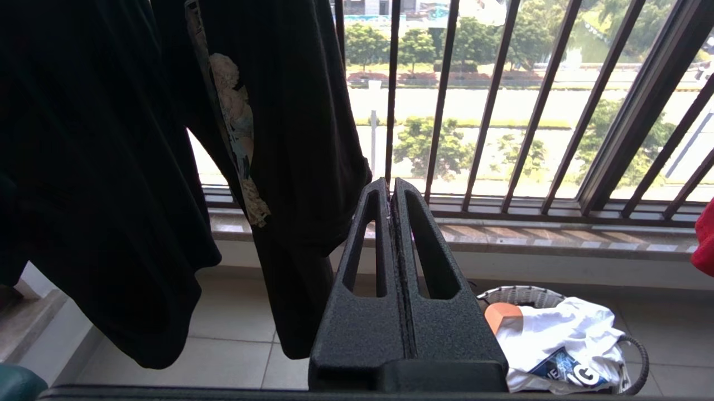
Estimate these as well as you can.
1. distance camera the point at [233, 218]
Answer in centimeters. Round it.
131 cm
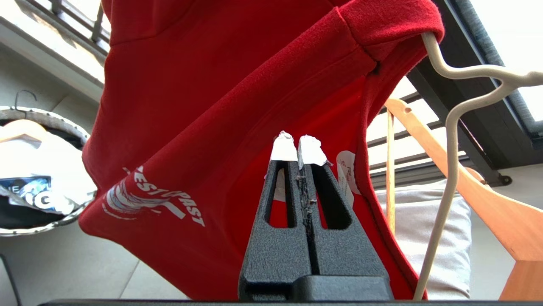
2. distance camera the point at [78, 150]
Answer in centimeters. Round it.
84 cm
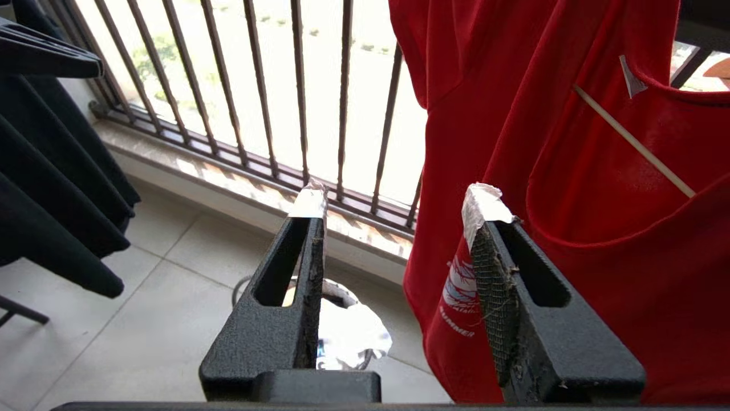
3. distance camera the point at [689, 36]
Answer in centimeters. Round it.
58 cm
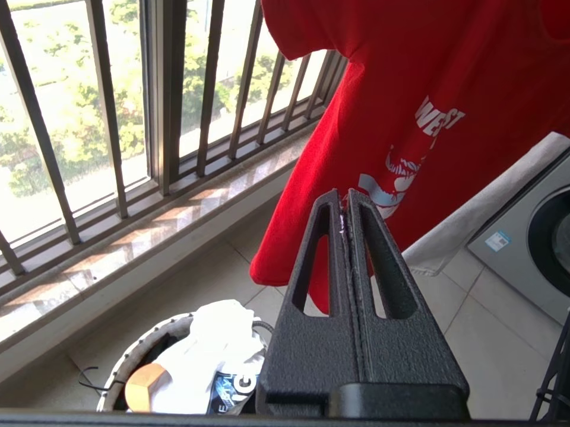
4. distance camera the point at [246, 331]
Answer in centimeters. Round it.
87 cm
